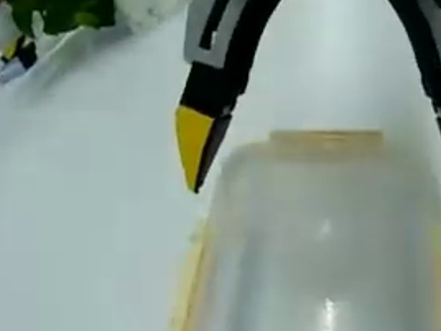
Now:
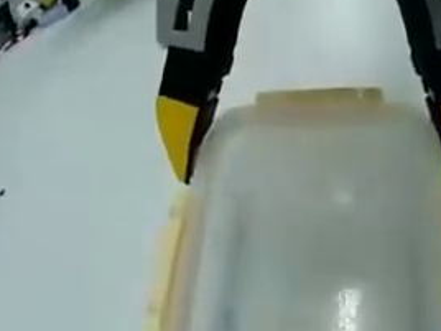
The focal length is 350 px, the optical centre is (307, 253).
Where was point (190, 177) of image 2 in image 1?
moved
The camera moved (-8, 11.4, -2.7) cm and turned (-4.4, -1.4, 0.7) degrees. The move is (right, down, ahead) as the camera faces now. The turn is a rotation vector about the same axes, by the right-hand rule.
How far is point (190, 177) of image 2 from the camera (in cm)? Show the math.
Same point in image 1: it moved, so can't triangulate
Estimated depth ≈ 16.1 cm
